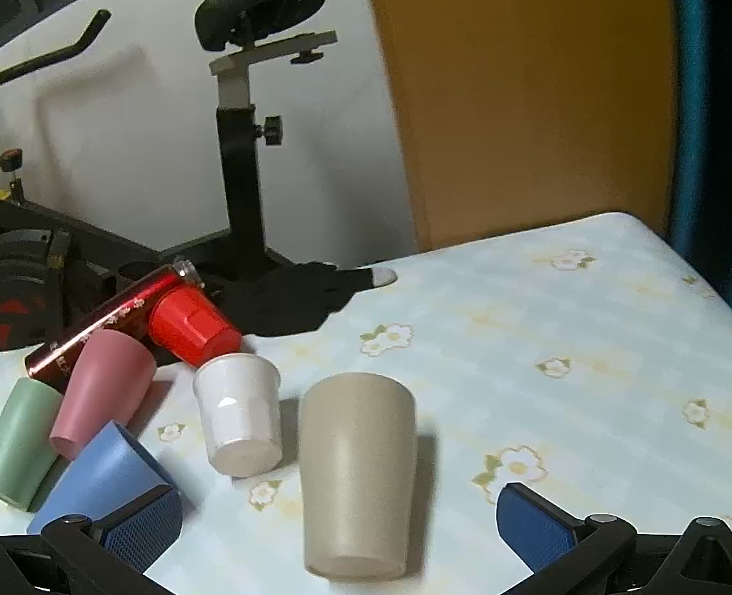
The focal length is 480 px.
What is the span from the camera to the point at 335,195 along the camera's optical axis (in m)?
1.116

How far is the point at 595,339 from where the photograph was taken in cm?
34.7

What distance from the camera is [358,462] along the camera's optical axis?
23.3cm

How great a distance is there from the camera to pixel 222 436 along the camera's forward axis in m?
0.283

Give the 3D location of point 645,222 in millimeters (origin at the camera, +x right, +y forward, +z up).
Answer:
(323, 494, 98)

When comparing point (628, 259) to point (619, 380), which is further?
point (628, 259)

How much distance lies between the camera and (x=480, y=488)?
267 millimetres

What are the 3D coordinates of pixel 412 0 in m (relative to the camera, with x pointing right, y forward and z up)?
(0.042, 0.366, 0.262)

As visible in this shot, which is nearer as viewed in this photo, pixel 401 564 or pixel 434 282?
pixel 401 564

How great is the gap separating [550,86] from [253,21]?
1.387ft

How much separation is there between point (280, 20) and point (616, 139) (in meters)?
0.494

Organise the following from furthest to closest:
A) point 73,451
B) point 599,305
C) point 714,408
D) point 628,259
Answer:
point 628,259 > point 599,305 > point 73,451 > point 714,408

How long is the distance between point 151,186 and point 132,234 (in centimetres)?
14.8

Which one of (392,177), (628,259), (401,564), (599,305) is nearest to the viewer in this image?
(401,564)

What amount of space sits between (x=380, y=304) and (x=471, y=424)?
15.9 cm

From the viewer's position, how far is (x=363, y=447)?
0.782 feet

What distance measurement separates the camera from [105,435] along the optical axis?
26.4cm

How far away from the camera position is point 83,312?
3.030 ft

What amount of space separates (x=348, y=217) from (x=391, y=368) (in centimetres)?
82.3

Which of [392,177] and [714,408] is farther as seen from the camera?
[392,177]

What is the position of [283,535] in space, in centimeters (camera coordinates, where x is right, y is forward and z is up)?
(-5.0, 26.6, -14.3)

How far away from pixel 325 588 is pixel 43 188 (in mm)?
1253

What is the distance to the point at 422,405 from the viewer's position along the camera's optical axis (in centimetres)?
33.0
